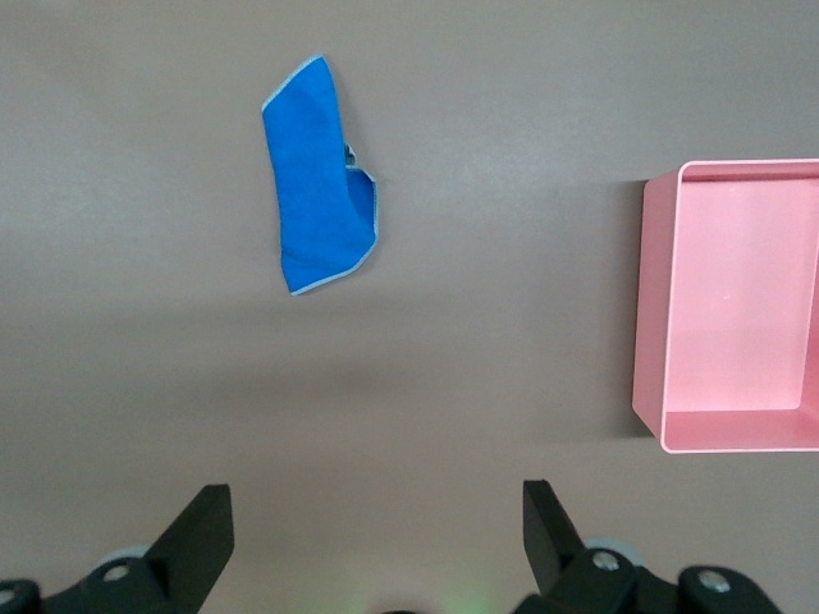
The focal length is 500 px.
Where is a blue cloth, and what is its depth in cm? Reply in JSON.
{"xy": [328, 197], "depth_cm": 59.5}
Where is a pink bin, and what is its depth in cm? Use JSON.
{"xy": [726, 361], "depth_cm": 64.1}
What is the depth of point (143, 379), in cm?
66.3
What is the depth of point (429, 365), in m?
0.65
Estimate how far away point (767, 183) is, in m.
0.60
